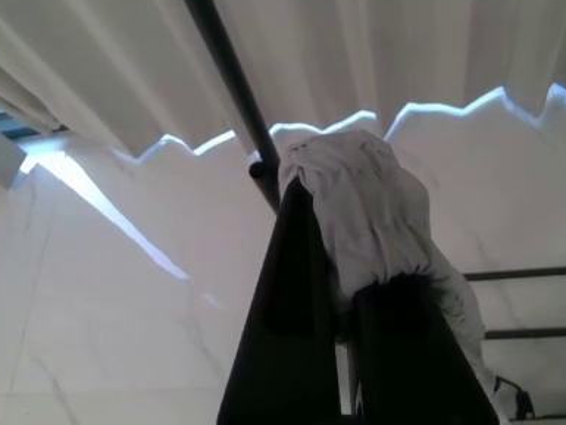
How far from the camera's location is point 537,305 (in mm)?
1130

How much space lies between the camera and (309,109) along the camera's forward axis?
4.628 ft

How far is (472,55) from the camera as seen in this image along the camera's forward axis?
120.2 cm

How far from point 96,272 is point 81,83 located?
0.566m

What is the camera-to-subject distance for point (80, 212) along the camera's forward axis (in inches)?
62.07

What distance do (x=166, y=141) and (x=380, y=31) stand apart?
2.678ft

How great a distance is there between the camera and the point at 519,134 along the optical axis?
1.323 meters

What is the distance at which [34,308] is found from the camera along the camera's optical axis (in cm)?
146.4

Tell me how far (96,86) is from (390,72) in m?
0.815

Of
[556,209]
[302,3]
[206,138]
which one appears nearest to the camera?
[302,3]

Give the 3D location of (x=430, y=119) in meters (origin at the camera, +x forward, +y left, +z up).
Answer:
(1.410, -0.440, 0.276)

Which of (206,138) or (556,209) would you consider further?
(206,138)

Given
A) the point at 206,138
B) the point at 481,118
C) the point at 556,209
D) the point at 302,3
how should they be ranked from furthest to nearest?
the point at 206,138 > the point at 481,118 > the point at 556,209 > the point at 302,3

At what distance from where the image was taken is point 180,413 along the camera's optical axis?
1222 millimetres

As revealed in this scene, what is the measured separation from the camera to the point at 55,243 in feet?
5.076

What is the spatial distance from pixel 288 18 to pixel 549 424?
0.966m

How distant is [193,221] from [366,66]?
678 mm

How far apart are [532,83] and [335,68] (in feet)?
1.717

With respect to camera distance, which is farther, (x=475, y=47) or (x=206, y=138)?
(x=206, y=138)

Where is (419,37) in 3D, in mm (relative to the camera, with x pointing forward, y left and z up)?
(1177, -344, 439)

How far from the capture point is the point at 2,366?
1.402 m

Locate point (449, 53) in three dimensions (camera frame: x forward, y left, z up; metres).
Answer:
(1.205, -0.428, 0.407)

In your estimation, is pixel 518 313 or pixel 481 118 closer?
pixel 518 313
